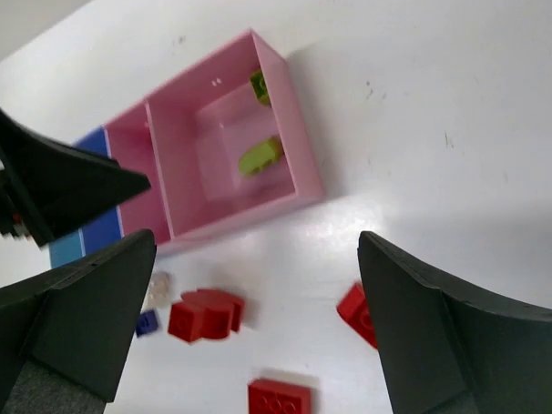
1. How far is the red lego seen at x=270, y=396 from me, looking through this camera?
0.361 metres.
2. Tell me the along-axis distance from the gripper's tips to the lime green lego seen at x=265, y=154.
0.182 metres.
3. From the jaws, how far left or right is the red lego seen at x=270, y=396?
Right: 0.007 metres.
